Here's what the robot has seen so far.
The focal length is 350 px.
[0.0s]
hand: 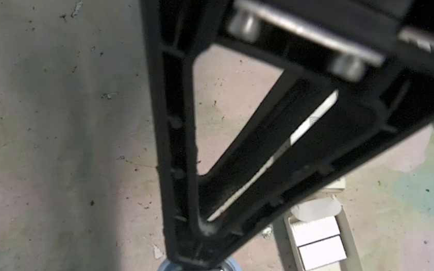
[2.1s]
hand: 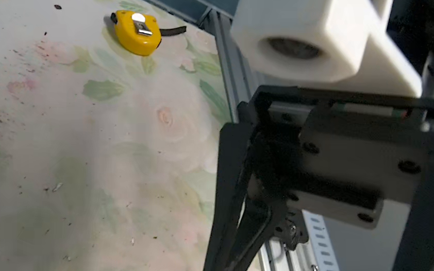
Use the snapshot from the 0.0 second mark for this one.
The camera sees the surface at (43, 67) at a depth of 21 centimeters.
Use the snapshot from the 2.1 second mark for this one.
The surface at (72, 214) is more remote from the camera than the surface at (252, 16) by 19 centimeters.
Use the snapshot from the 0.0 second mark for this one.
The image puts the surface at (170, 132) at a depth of 7 centimeters.
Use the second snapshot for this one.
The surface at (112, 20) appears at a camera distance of 46 centimeters.
